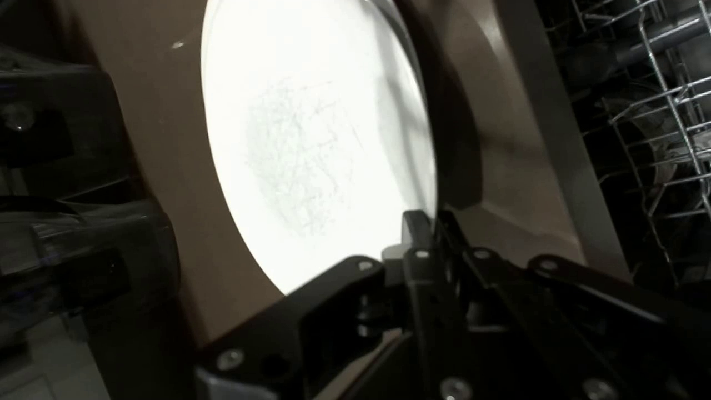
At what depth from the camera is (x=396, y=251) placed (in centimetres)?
14.0

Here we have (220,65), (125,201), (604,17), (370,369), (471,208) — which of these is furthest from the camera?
(125,201)

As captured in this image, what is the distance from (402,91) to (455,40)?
0.030 metres

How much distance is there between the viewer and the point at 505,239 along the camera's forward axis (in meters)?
0.181

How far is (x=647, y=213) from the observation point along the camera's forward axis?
0.410 meters

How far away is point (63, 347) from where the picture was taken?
18.54 inches

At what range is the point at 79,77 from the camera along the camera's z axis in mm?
480

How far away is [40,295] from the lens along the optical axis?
42.7 centimetres

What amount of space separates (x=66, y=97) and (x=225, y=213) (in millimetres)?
269

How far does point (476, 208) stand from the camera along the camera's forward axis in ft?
0.612

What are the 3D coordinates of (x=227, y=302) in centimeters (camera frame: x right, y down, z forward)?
(-14.2, 11.1, 44.3)

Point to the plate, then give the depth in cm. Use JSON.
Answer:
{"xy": [311, 139], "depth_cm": 24.4}

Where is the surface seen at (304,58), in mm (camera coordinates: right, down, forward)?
(-29, -78, 223)

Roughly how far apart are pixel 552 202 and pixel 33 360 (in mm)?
552

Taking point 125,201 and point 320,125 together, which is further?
point 125,201

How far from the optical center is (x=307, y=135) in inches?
9.65

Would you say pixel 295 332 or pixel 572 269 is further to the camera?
pixel 572 269

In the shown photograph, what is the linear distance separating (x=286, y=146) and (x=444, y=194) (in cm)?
11.5
